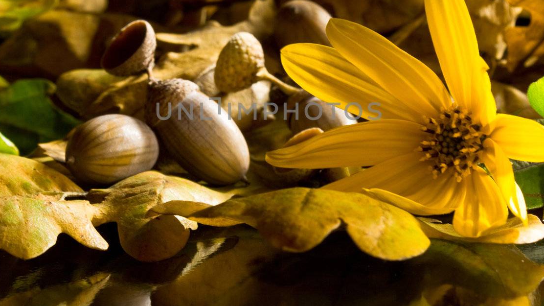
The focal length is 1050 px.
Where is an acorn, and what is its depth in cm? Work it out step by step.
Location: (196, 131)
Edges: (149, 82), (241, 179)
Size in pixels = √((241 − 149)² + (179 − 82)²) = 134 px
True size ≈ 3.1 cm
Distance = focal length × true size ÷ size in pixels = 1050 × 3.1 ÷ 134 = 24.3 cm
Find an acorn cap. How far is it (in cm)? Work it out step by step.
Location: (239, 62)
Edges: (224, 91), (253, 35)
Size in pixels = √((253 − 224)² + (91 − 35)²) = 63 px
True size ≈ 1.5 cm
Distance = focal length × true size ÷ size in pixels = 1050 × 1.5 ÷ 63 = 25.0 cm
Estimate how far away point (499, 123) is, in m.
0.205
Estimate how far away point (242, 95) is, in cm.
26.1
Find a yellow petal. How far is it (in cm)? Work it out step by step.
Location: (351, 146)
Edges: (268, 160), (423, 133)
Size in pixels = √((423 − 268)² + (160 − 133)²) = 157 px
True size ≈ 3.3 cm
Distance = focal length × true size ÷ size in pixels = 1050 × 3.3 ÷ 157 = 22.1 cm
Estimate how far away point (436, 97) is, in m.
0.216
